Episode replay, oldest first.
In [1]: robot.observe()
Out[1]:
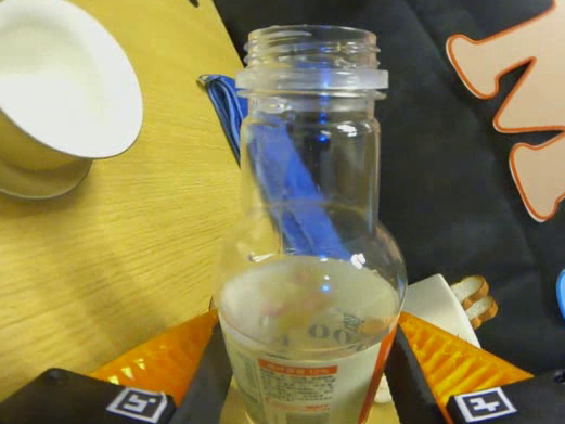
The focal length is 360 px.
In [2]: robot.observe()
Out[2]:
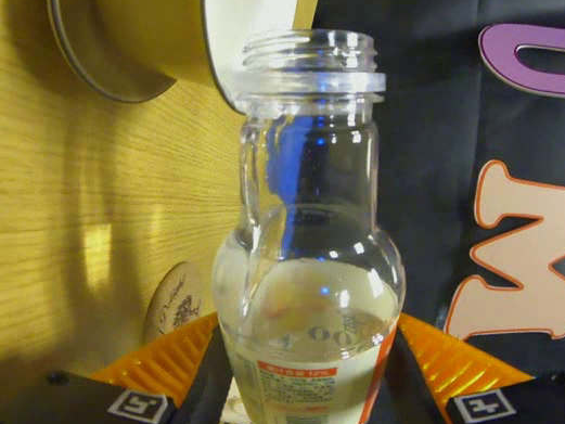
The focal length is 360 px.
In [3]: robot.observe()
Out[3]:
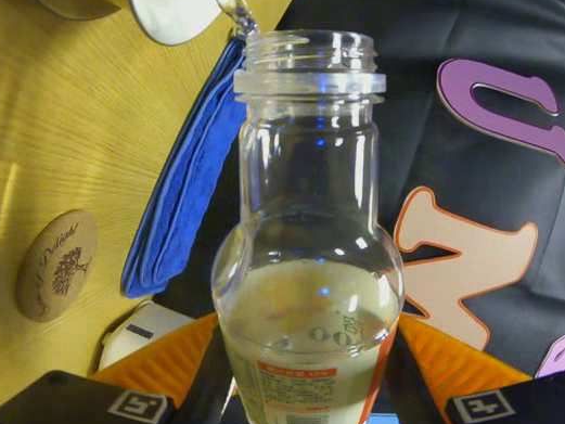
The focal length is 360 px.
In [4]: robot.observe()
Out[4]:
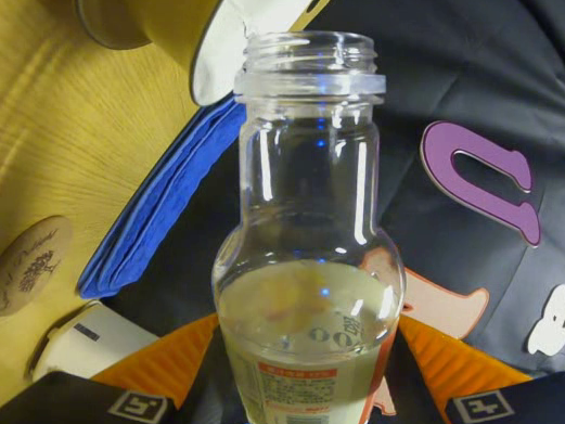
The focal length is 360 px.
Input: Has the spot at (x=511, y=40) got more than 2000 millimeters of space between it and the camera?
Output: No
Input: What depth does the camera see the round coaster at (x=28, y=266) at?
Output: 170 millimeters
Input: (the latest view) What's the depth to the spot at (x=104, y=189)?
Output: 234 millimeters
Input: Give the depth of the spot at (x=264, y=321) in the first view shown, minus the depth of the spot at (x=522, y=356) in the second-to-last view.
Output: -501 millimeters
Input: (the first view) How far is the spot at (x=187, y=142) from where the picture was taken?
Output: 340 millimeters
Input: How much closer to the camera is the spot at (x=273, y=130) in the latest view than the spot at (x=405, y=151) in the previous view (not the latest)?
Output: 492 millimeters
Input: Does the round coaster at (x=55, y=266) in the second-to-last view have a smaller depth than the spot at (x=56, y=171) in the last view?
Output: No
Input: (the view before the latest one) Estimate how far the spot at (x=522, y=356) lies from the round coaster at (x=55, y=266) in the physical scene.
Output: 860 millimeters
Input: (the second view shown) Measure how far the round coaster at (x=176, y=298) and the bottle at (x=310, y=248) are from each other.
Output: 148 millimeters
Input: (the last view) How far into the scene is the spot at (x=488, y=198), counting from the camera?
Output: 648 millimeters
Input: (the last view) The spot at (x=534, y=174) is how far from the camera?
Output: 720 millimeters
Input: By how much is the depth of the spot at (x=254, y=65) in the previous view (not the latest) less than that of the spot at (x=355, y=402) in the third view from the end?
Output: 22 millimeters
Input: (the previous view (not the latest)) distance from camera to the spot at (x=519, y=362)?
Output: 588 millimeters
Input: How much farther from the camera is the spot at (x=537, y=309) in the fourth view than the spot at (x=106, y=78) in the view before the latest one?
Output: 540 millimeters
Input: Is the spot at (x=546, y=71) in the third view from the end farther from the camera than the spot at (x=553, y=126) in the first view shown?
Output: Yes
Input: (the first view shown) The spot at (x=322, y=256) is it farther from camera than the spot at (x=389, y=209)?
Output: No
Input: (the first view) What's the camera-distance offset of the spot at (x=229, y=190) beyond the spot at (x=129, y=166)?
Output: 120 millimeters
